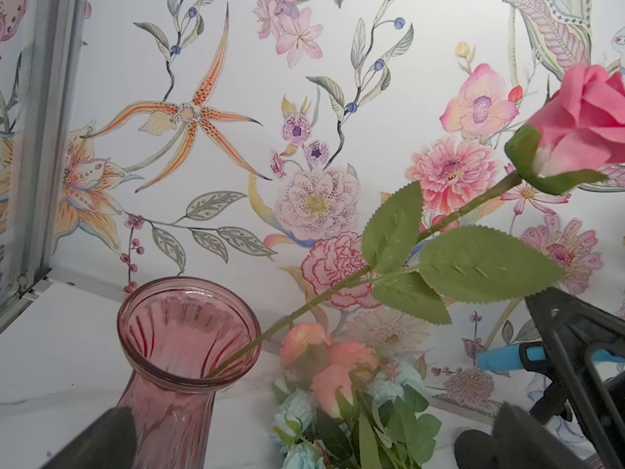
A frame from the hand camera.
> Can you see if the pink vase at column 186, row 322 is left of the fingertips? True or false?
true
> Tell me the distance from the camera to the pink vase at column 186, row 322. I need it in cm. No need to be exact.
28 centimetres
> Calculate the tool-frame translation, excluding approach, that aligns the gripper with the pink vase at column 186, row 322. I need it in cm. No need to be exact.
left 10 centimetres, down 10 centimetres
